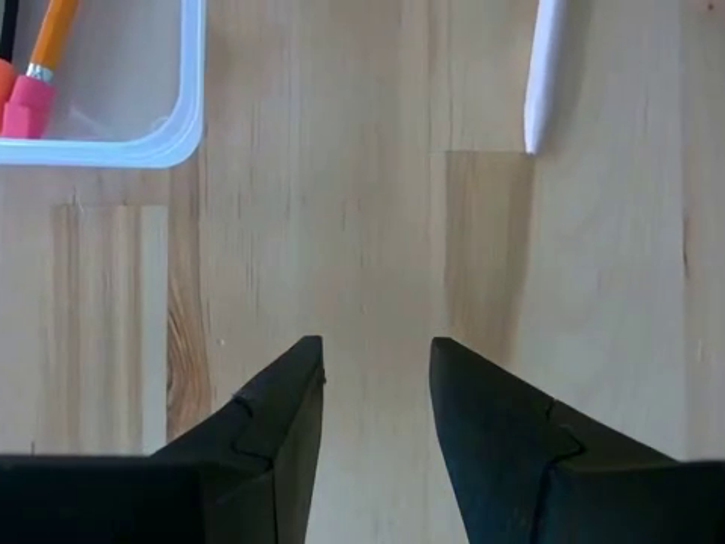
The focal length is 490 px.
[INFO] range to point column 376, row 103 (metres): 0.169
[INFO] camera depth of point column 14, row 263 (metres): 0.160
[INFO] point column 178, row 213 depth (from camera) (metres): 0.164
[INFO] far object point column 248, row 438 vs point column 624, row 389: point column 624, row 389
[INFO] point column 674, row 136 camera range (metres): 0.174
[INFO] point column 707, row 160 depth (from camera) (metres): 0.175
